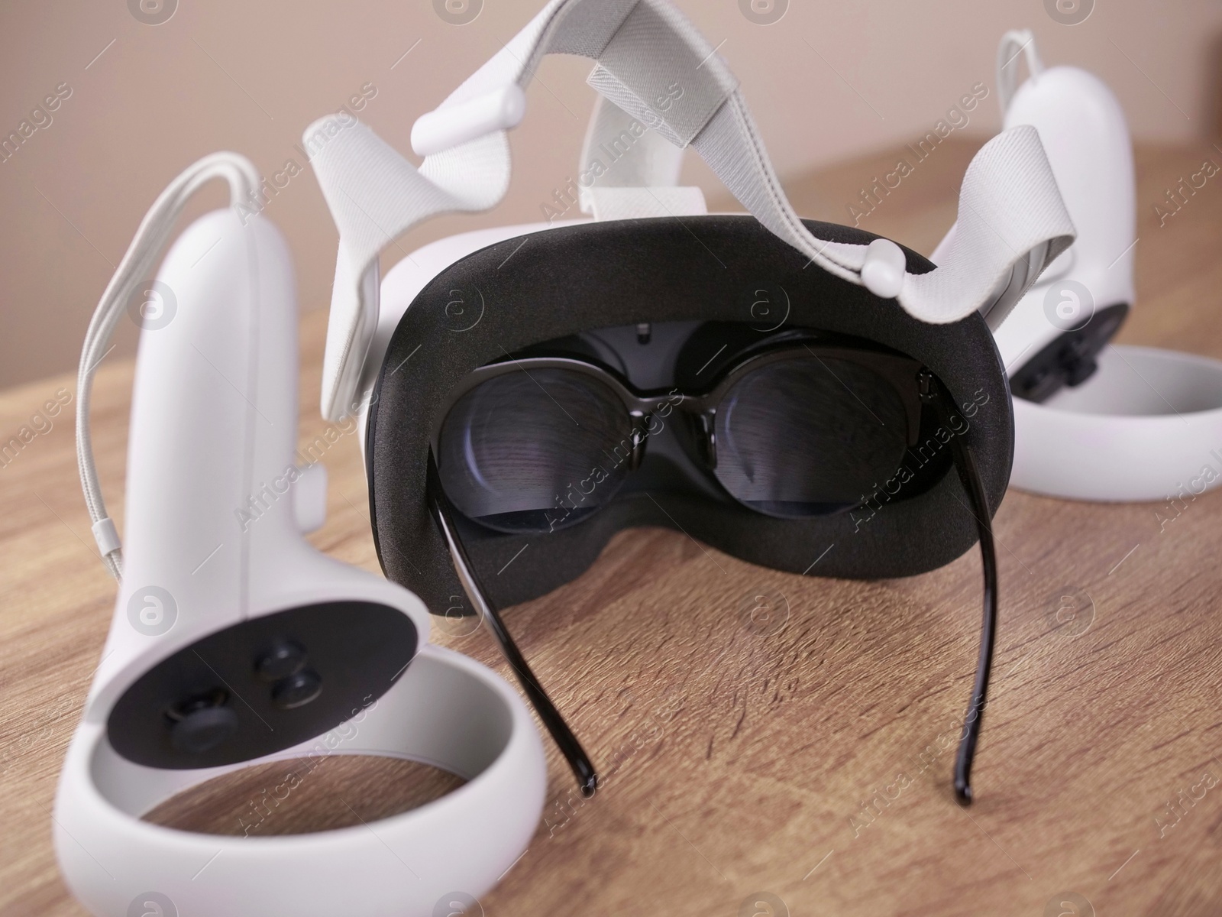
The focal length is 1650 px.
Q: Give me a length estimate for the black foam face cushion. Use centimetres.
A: 16.7 cm
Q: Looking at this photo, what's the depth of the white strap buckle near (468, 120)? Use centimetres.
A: 39.3 cm
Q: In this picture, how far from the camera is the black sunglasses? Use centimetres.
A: 47.1 cm
